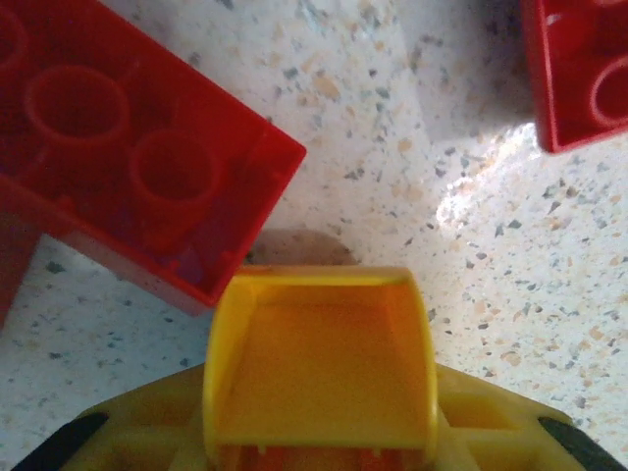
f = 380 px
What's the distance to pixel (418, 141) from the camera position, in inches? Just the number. 3
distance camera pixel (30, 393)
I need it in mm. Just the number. 108
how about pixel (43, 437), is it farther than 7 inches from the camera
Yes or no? no
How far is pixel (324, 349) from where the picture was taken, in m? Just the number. 0.07
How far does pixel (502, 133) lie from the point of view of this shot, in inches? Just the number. 3
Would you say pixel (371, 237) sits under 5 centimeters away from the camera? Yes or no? no
